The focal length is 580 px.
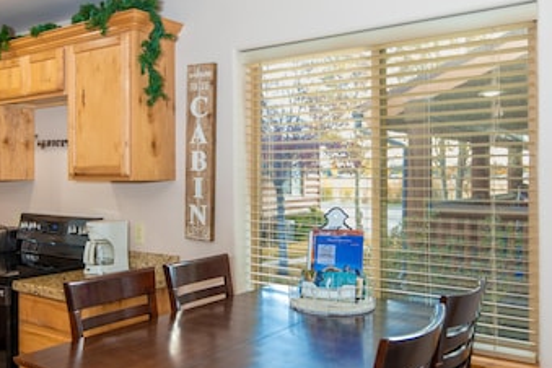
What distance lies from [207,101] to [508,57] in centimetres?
140

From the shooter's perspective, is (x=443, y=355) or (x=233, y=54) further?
(x=233, y=54)

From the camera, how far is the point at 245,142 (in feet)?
9.73

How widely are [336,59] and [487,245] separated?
1.04 meters

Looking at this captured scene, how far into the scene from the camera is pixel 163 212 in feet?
10.5

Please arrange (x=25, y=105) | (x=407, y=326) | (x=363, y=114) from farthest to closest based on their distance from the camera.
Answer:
(x=25, y=105)
(x=363, y=114)
(x=407, y=326)

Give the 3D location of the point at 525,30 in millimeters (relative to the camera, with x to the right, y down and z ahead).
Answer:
(920, -571, 2300)

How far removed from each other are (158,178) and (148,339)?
1.37m

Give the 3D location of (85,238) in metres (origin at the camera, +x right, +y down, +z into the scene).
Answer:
(-1.10, 0.31, 3.26)

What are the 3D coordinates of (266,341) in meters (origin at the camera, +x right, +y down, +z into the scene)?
(-0.03, 0.50, 1.84)

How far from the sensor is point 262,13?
2.85m

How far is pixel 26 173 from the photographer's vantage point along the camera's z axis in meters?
3.80

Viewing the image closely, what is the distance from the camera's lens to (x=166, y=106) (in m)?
3.10

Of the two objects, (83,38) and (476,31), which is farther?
(83,38)

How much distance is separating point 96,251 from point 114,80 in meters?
0.89

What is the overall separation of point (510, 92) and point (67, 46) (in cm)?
223

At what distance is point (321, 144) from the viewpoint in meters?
2.76

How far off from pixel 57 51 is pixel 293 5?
136 centimetres

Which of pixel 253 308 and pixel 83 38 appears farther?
pixel 83 38

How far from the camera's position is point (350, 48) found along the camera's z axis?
105 inches

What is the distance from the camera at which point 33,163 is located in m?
3.83

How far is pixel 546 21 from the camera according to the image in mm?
2200

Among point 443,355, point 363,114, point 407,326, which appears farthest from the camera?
point 363,114
